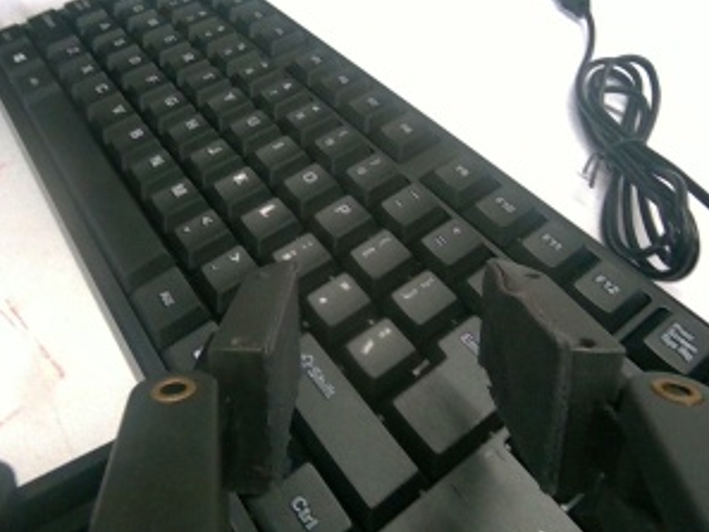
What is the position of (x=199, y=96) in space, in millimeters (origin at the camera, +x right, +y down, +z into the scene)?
(-61, -67, 204)

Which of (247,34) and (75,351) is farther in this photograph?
(247,34)

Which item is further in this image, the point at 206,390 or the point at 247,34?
the point at 247,34

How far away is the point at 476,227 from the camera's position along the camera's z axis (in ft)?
0.530

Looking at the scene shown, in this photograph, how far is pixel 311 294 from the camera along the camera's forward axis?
0.477 feet

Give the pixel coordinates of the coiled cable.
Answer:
(633, 168)

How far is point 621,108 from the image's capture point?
0.724 feet

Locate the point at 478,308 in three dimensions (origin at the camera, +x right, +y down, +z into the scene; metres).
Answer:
(0.034, 0.012, 0.142)

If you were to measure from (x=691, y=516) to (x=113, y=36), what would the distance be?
0.873 feet

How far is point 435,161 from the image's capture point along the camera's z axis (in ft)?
0.584

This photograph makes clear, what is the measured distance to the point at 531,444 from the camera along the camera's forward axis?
0.262 feet

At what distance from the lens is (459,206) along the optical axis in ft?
0.539

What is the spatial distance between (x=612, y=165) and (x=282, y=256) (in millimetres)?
128

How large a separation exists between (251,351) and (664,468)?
0.051 m

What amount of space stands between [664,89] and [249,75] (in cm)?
18.1

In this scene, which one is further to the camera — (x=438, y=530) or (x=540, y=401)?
(x=438, y=530)

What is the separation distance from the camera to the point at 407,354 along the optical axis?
0.436 feet

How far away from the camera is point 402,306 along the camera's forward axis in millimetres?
141
